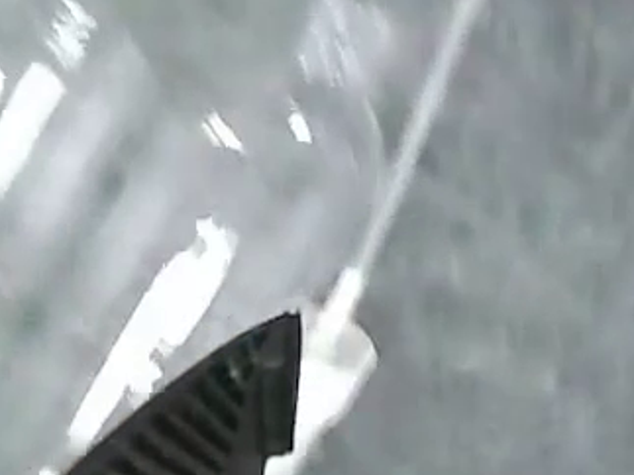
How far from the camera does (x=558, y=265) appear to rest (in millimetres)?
197

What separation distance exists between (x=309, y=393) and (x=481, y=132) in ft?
0.25

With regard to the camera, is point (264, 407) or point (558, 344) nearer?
point (264, 407)

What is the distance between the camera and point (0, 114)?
0.20 m

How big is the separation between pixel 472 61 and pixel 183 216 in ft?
0.24

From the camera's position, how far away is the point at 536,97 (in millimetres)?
184

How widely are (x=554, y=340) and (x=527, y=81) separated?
2.43 inches

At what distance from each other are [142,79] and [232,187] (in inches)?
1.18

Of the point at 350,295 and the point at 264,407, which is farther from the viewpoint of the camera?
the point at 350,295

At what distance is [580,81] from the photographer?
0.598 ft

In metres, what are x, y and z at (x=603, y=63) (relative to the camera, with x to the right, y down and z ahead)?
(0.060, -0.037, 0.180)

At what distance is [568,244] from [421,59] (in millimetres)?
53

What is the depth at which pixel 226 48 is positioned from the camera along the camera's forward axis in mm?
189

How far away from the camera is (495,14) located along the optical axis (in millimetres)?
180

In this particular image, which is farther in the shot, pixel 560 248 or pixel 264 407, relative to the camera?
pixel 560 248

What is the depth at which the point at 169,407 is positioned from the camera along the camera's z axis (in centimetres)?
12.2

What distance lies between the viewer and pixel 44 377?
0.725 ft

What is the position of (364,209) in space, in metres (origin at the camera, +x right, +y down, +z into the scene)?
(0.011, -0.006, 0.198)

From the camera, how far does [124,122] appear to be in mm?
197

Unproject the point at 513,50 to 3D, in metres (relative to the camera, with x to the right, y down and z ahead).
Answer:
(0.041, -0.039, 0.182)

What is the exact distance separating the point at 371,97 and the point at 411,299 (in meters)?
0.05
